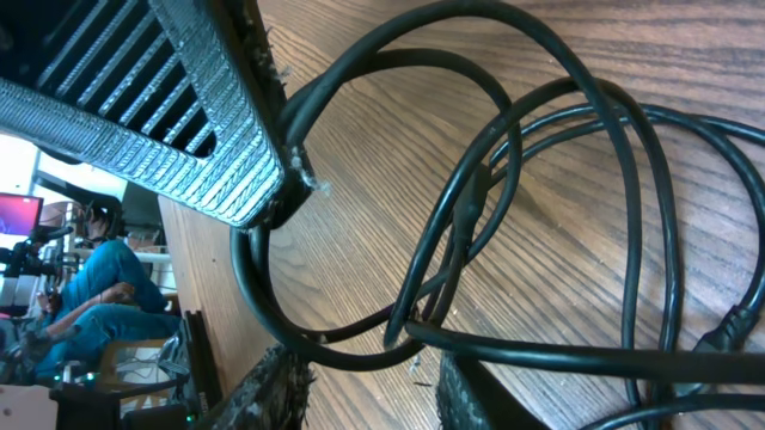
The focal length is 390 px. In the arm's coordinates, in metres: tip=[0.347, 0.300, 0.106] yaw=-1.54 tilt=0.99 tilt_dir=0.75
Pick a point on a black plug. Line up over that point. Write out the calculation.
Black plug: at (723, 339)
Spot straight below the gripper: (378, 355)
Gap right in the picture: about 0.056 m
Gap up in the picture: about 0.001 m
Picture right, in the arm's axes = (cos(yaw), sin(yaw)) = (cos(-1.54), sin(-1.54)) = (0.031, -1.000)
Picture up, in the arm's axes = (-sin(yaw), cos(yaw)) = (1.000, 0.031)
Move = gap right * picture right + gap up * picture up = 0.056 * (0.031, -1.000) + 0.001 * (1.000, 0.031) = (0.003, -0.056) m
Goal = tip + move = (0.347, 0.300) + (0.003, -0.056) = (0.350, 0.244) m
Length of the move = sqrt(0.003^2 + (-0.056)^2) = 0.056 m
Lined up before moving (within 0.02 m)? 0.056 >= 0.02, so no
